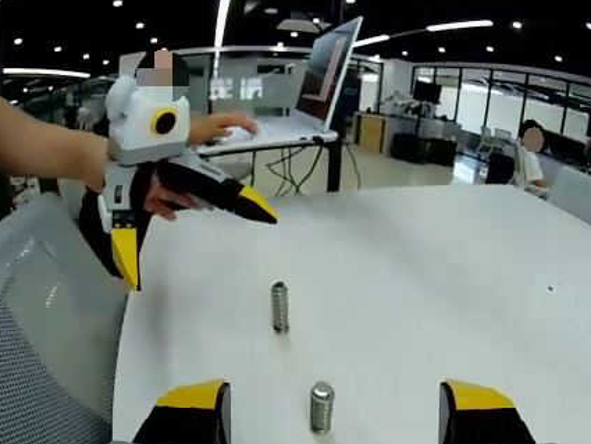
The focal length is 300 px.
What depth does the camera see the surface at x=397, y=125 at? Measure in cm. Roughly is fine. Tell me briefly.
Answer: The depth is 479 cm.
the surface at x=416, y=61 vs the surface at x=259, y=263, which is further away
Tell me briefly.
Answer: The surface at x=416, y=61 is the more distant one.
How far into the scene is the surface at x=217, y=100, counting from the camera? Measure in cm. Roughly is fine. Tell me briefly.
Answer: Looks like 501 cm.
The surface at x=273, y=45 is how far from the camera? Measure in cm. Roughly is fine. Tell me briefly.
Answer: 503 cm, roughly.
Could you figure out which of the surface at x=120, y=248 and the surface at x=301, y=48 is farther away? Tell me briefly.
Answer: Farther: the surface at x=301, y=48
